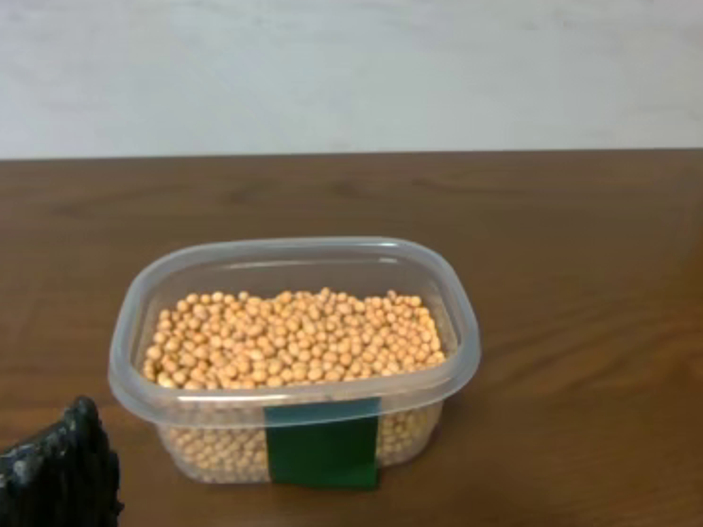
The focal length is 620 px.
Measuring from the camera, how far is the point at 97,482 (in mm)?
93

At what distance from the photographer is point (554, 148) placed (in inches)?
25.05

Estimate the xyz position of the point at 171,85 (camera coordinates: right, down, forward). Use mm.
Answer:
(-161, -160, 564)

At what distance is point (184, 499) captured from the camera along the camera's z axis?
0.284 m

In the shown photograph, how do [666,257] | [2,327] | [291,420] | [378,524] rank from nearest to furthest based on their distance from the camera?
1. [291,420]
2. [378,524]
3. [2,327]
4. [666,257]

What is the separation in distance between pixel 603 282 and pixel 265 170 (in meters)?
0.318

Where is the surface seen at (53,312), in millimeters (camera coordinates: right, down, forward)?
(-185, 31, 402)

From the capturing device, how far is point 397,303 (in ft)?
1.016

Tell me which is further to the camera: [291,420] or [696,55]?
[696,55]

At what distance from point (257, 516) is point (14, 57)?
45.9 cm

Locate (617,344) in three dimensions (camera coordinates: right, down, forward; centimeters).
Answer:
(16.5, 5.0, 36.8)

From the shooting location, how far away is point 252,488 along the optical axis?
288 mm

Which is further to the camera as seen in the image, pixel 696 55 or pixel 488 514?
pixel 696 55

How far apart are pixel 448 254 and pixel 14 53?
40.4 centimetres

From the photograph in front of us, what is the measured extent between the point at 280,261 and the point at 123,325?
8.3 centimetres

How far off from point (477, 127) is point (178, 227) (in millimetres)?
310

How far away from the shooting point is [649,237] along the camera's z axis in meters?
0.481

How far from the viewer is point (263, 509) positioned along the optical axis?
27.9 cm

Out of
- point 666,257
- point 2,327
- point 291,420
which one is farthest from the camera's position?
point 666,257

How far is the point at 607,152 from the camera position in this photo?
2.060ft

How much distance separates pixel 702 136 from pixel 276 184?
0.471m

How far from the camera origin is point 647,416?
0.319 meters
